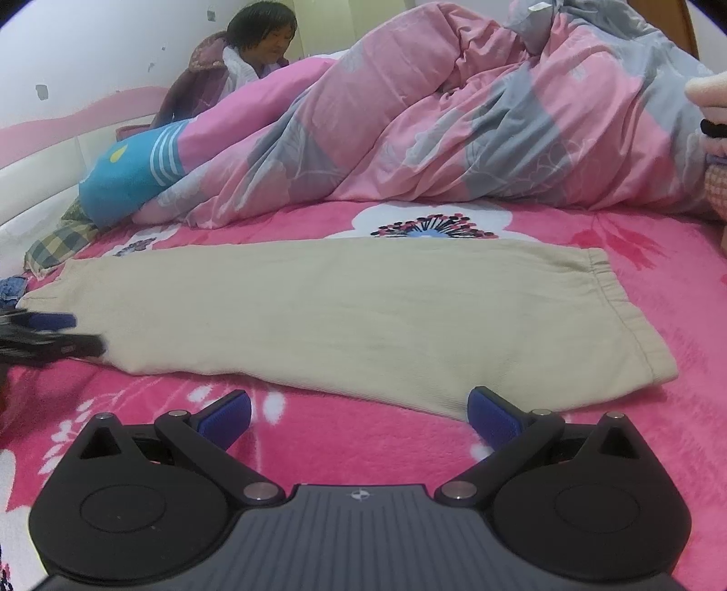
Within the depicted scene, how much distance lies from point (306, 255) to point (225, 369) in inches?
6.35

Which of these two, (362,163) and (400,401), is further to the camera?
(362,163)

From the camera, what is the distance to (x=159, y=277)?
356 mm

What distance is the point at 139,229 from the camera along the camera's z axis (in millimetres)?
681

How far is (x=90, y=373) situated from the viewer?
211 millimetres

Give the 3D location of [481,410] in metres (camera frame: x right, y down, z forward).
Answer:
(0.045, 0.036, 0.118)

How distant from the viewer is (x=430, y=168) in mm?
379

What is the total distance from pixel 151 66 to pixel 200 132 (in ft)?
3.98

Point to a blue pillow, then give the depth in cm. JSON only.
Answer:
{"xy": [132, 177], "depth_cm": 56.4}

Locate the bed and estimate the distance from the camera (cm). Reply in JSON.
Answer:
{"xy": [636, 254], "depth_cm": 23.7}

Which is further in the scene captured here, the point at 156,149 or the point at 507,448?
the point at 156,149

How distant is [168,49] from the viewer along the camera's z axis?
1123mm

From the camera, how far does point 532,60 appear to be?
364 millimetres

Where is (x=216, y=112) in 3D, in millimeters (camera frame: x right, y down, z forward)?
(-275, -387, 532)

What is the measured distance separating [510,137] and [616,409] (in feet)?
1.06

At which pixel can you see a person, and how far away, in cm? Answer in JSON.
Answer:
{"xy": [236, 68], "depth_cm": 79.7}

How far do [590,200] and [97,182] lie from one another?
0.97m

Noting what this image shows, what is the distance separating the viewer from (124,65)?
0.94 meters

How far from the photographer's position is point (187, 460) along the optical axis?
0.07m

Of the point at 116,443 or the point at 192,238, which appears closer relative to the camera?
the point at 116,443
